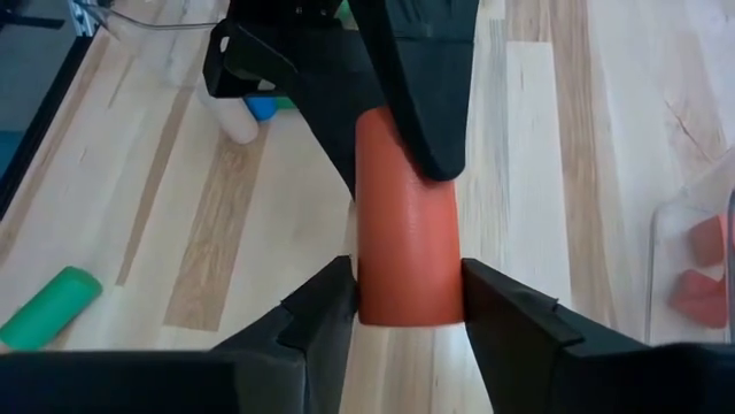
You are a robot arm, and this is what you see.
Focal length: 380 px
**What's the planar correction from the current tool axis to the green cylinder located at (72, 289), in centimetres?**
left: 24.0 centimetres; down: 10.1 centimetres

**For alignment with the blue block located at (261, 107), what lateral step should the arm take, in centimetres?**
left: 11.2 centimetres

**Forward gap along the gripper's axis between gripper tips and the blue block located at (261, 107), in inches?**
about 10.0 inches

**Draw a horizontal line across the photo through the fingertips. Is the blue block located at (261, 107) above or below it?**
above

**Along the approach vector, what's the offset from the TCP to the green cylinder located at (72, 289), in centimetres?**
about 14.8 centimetres

